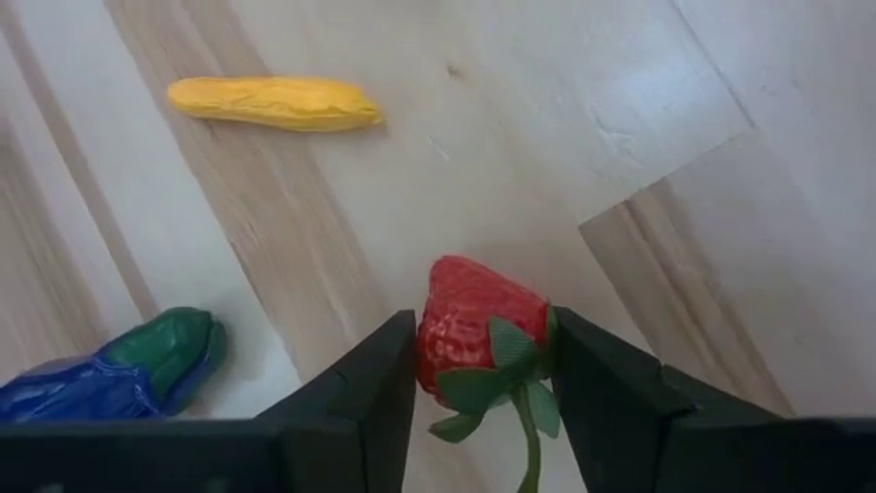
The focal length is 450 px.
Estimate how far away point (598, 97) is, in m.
0.105
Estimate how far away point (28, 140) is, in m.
0.157
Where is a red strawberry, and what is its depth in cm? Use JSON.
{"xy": [477, 329], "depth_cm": 9.1}
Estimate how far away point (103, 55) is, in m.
0.146
